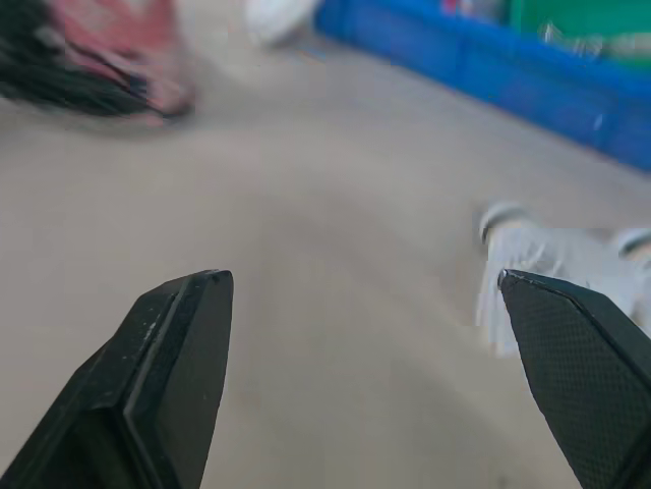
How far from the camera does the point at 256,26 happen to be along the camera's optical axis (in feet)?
1.244

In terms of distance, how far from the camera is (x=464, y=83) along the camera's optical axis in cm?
37.0

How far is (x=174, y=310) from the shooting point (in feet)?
0.232

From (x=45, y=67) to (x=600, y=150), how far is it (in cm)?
41.3

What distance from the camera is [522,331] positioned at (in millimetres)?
92

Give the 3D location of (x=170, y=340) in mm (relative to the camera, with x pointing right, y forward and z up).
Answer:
(-25, 64, -15)

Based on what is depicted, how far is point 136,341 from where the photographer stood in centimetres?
6.4

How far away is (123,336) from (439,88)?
0.392 m

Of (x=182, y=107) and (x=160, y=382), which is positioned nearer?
(x=160, y=382)

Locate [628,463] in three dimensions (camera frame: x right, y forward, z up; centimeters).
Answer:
(4.5, 6.0, -3.3)

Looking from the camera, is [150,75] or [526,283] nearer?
[526,283]

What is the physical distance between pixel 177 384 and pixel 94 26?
0.283 metres

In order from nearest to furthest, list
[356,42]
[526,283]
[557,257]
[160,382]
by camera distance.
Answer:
[160,382]
[526,283]
[557,257]
[356,42]

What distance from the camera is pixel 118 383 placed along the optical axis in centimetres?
5.7

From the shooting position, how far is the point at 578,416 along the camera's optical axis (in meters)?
0.071

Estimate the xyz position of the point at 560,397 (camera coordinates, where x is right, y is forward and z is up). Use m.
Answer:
(0.045, 0.076, -0.029)

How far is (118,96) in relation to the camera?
282 mm

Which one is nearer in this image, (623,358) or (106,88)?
(623,358)

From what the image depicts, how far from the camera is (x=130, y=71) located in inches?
10.85

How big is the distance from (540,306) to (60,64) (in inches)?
12.58

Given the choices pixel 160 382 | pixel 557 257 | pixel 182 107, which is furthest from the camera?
pixel 182 107

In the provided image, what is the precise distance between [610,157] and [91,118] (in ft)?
1.329

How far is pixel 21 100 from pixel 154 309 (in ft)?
1.006
